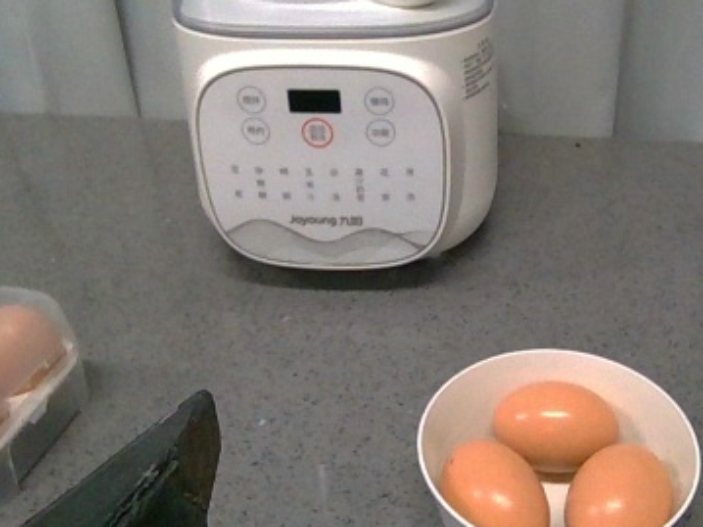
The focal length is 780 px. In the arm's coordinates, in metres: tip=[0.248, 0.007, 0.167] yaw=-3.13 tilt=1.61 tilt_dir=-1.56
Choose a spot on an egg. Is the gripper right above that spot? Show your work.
Egg: at (490, 486)
Going straight down, the gripper lands: below the picture
Offset right in the picture: about 0.000 m
Offset up in the picture: about 0.153 m
Picture right, in the arm's axes = (cos(yaw), sin(yaw)) = (cos(-3.13), sin(-3.13)) = (-1.000, -0.012)
Picture up, in the arm's axes = (-sin(yaw), cos(yaw)) = (0.012, -1.000)
Move = offset right * picture right + offset up * picture up = 0.000 * (-1.000, -0.012) + 0.153 * (0.012, -1.000) = (0.002, -0.153) m
New position = tip + move = (0.248, 0.007) + (0.002, -0.153) = (0.250, -0.146) m
Length of the move = sqrt(0.002^2 + (-0.153)^2) = 0.153 m
Lined up (within 0.02 m)? 0.153 >= 0.02, so no
